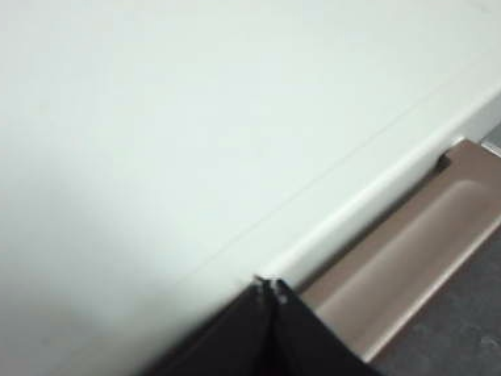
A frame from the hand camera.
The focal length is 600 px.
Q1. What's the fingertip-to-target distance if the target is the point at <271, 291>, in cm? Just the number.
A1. 0.7

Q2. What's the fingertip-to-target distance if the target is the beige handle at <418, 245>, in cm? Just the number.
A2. 5.7

